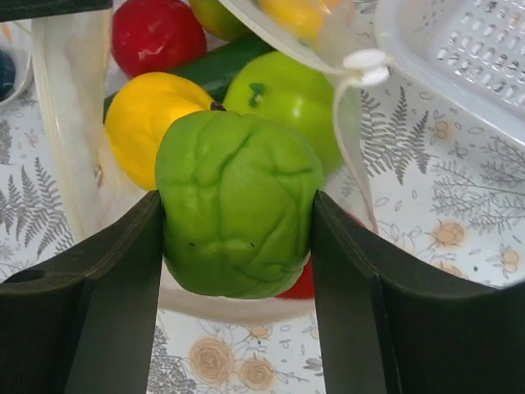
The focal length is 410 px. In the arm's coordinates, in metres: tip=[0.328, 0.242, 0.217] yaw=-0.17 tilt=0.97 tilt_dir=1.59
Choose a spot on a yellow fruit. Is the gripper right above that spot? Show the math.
Yellow fruit: pixel (156, 98)
Where the gripper would land: (239, 201)
Error right in the image ≈ -0.069 m
Error up in the image ≈ 0.055 m
Image right, in the arm's axes = (cos(yaw), sin(yaw)) = (cos(-0.17), sin(-0.17)) = (0.986, -0.169)
Image up, in the arm's axes = (-sin(yaw), cos(yaw)) = (0.169, 0.986)
Move = error right × image right + error up × image up = -0.069 × (0.986, -0.169) + 0.055 × (0.169, 0.986) = (-0.059, 0.066) m
Goal = tip + move = (0.328, 0.242) + (-0.059, 0.066) = (0.269, 0.308) m
Length of the move = √((-0.059)² + 0.066²) = 0.089 m
Lined up (within 0.02 m)? 0.089 ≥ 0.02, so no
